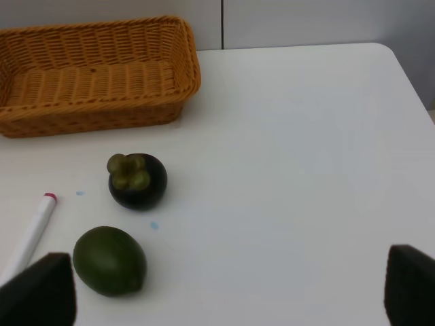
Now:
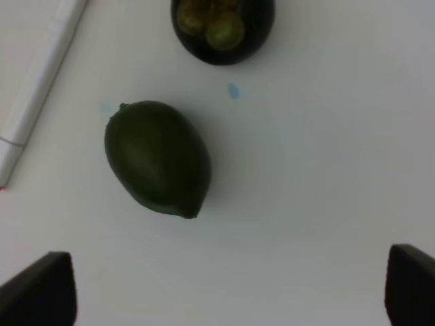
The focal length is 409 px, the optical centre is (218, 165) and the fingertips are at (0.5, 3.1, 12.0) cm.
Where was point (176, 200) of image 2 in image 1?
[127, 279]
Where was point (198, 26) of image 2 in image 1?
[124, 182]
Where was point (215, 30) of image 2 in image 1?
[134, 179]
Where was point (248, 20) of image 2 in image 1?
[151, 172]
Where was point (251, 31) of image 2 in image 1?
[154, 178]
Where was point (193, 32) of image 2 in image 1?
[122, 187]
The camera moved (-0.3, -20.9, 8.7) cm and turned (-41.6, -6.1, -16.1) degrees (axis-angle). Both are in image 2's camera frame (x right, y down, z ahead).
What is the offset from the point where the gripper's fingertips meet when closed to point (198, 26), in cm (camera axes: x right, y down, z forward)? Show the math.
Match in image 1: (124, 182)
Lens distortion: small
With the camera's turn undone = (124, 182) rotated by (41.6, 6.1, 16.1) degrees = (199, -193)
Parallax in y = -193 - 26 = -219 px
Pixels from centre = -193 - 165 = -358 px
Depth = (focal length * move down - pixels from centre * move ahead) / parallax = (409 * (-20.9) - (-358) * 8.7) / (-219) = (-8548.1 - (-3114.6)) / (-219) = -5433.5 / (-219) = 24.8 cm
Right of the camera = (x - centre x) * depth / focal length = (198 - 218) * 24.8 / 409 = -1.2 cm
Down from the camera = (y - centre y) * depth / focal length = (26 - 165) * 24.8 / 409 = -8.4 cm
From the fingertips = (right, down, depth) - fingertips = (-1.2, -8.4, 24.8) - (0.5, 3.1, 12.0) = (-1.7, -11.5, 12.8) cm
If I closed now, would that point be between the fingertips? no
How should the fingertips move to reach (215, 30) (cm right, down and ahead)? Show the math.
Match in image 1: (134, 179)
Lens distortion: small
With the camera's turn undone = (134, 179) rotated by (41.6, 6.1, 16.1) degrees = (212, -195)
Parallax in y = -195 - 30 = -225 px
Pixels from centre = -195 - 165 = -360 px
Depth = (focal length * move down - pixels from centre * move ahead) / parallax = (409 * (-20.9) - (-360) * 8.7) / (-225) = (-8548.1 - (-3132)) / (-225) = -5416.1 / (-225) = 24.1 cm
Right of the camera = (x - centre x) * depth / focal length = (215 - 218) * 24.1 / 409 = -0.2 cm
Down from the camera = (y - centre y) * depth / focal length = (30 - 165) * 24.1 / 409 = -8.0 cm
From the fingertips = (right, down, depth) - fingertips = (-0.2, -8.0, 24.1) - (0.5, 3.1, 12.0) = (-0.7, -11.1, 12.1) cm
If I closed now, would that point be between the fingertips? no
